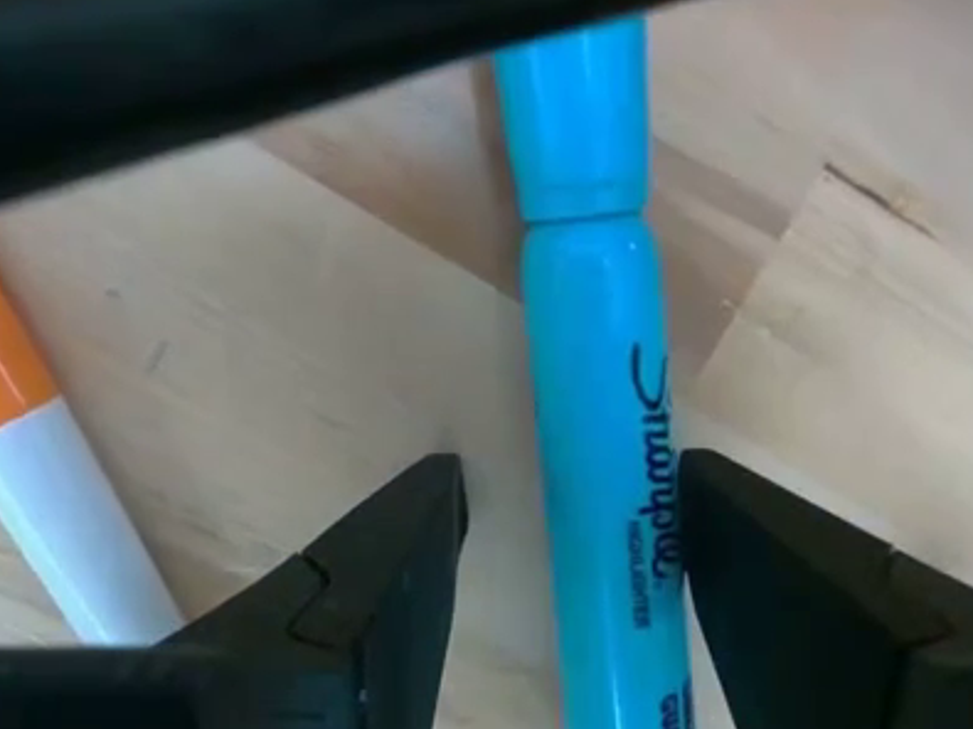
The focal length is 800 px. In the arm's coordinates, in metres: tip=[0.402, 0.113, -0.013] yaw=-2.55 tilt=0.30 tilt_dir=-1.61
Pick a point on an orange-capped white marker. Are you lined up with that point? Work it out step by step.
Orange-capped white marker: pixel (1, 434)
Where the gripper would land: (574, 491)
Offset right in the image ~ -0.070 m
Offset up in the image ~ 0.011 m
Image right, in the arm's axes = (cos(yaw), sin(yaw)) = (cos(-2.55), sin(-2.55)) = (-0.830, -0.558)
Image up, in the arm's axes = (-sin(yaw), cos(yaw)) = (0.558, -0.830)
Move = offset right * image right + offset up * image up = -0.070 * (-0.830, -0.558) + 0.011 * (0.558, -0.830) = (0.064, 0.030) m
Target = tip + move = (0.402, 0.113) + (0.064, 0.030) = (0.466, 0.143) m
Distance to move = sqrt(0.064**2 + 0.030**2) = 0.071 m
Lined up (within 0.02 m)? 0.071 >= 0.02, so no
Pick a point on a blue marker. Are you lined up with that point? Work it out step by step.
Blue marker: pixel (599, 417)
Where the gripper would land: (574, 491)
Offset right in the image ~ -0.001 m
Offset up in the image ~ 0.013 m
Image right, in the arm's axes = (cos(yaw), sin(yaw)) = (cos(-2.55), sin(-2.55)) = (-0.830, -0.558)
Image up, in the arm's axes = (-sin(yaw), cos(yaw)) = (0.558, -0.830)
Move = offset right * image right + offset up * image up = -0.001 * (-0.830, -0.558) + 0.013 * (0.558, -0.830) = (0.008, -0.010) m
Target = tip + move = (0.402, 0.113) + (0.008, -0.010) = (0.410, 0.103) m
Distance to move = sqrt(0.008**2 + (-0.010)**2) = 0.013 m
Lined up (within 0.02 m)? 0.013 < 0.02, so yes
